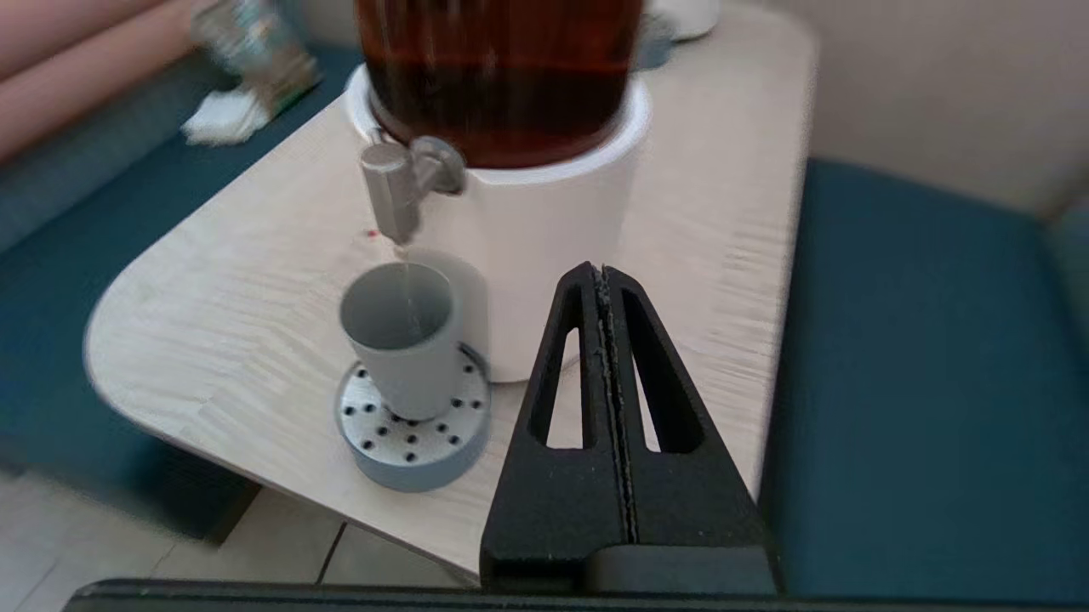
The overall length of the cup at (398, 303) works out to 5 inches.
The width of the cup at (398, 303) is 3 inches.
